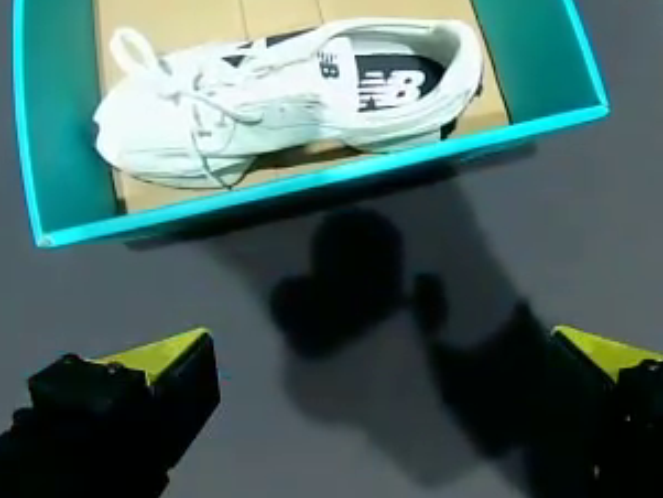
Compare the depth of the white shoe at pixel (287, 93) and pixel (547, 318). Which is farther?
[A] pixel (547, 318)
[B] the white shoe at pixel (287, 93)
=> A
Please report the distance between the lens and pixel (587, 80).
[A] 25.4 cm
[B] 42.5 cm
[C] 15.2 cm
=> A
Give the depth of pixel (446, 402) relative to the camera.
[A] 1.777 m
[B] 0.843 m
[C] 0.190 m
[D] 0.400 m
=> D
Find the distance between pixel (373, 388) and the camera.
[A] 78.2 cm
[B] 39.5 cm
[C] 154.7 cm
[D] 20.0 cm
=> B
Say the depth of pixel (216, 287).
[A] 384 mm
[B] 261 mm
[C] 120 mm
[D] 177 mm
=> A
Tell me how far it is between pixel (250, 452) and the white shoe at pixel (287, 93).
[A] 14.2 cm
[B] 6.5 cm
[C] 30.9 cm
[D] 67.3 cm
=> C
